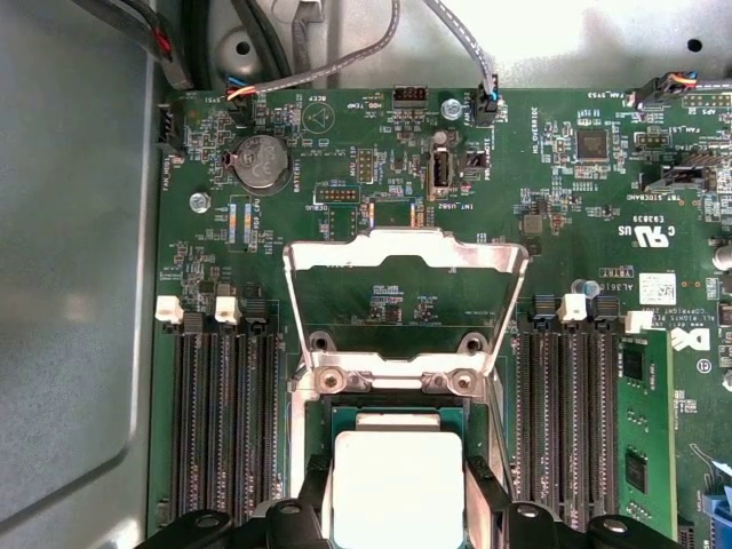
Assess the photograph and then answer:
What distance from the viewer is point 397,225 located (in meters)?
0.168

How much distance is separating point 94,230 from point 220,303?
0.144 ft

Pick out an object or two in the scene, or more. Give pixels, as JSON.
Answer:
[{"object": "thin silvery window-frame cpu cover", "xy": [407, 246]}]

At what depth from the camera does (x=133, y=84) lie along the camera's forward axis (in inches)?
6.24

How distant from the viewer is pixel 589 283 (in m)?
0.155

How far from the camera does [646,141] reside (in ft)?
0.544

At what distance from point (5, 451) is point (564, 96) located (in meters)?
0.203

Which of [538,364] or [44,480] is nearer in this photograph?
[44,480]

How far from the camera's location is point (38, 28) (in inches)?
4.54

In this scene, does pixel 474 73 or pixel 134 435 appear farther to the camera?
pixel 474 73

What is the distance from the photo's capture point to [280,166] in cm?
16.5

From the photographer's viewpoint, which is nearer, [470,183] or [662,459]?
[662,459]

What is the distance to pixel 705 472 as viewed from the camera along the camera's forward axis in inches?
6.23

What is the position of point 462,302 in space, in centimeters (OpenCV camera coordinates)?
(3.5, 0.8, 16.5)

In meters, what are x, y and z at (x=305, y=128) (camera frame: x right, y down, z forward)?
(-0.023, -0.058, 0.171)

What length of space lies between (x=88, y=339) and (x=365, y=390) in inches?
3.53

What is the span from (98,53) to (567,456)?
0.204m

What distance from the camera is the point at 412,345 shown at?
0.165m
